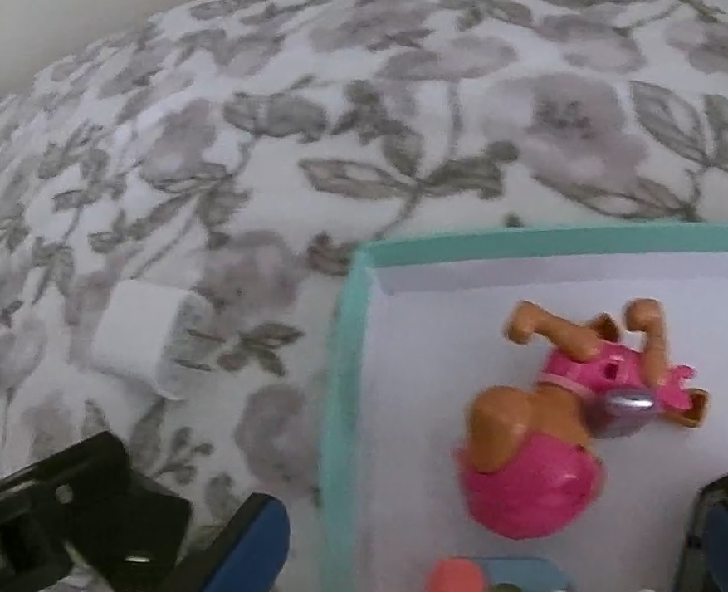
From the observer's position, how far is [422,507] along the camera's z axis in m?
0.152

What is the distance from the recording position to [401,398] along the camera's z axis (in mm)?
171

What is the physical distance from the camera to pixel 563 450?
113mm

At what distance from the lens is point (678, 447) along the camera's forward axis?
5.25 inches

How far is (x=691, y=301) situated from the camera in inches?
6.01

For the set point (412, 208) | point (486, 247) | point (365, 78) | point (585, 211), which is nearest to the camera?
point (486, 247)

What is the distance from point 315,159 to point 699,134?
179mm

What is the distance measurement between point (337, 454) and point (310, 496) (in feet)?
0.117

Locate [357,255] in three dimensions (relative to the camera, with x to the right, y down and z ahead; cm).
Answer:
(-0.2, -1.3, 16.8)

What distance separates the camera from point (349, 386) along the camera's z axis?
0.157 m

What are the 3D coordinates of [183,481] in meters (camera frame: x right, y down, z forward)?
(-0.076, 0.070, 0.187)

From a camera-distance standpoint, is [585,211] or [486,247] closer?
[486,247]

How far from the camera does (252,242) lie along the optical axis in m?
0.227

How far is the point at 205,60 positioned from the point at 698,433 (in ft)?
1.208

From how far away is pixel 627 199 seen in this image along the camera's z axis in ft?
0.600

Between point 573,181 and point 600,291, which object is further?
point 573,181

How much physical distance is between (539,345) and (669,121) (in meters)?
0.127

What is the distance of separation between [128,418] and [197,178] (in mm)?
127

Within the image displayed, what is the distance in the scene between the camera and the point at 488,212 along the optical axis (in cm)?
19.8

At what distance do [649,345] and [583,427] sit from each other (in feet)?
0.106

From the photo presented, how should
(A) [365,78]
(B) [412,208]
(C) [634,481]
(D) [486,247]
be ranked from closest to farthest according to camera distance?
(C) [634,481], (D) [486,247], (B) [412,208], (A) [365,78]

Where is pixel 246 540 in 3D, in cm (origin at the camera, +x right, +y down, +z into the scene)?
(-2.5, 4.6, 9.0)

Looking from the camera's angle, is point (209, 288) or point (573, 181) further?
point (209, 288)
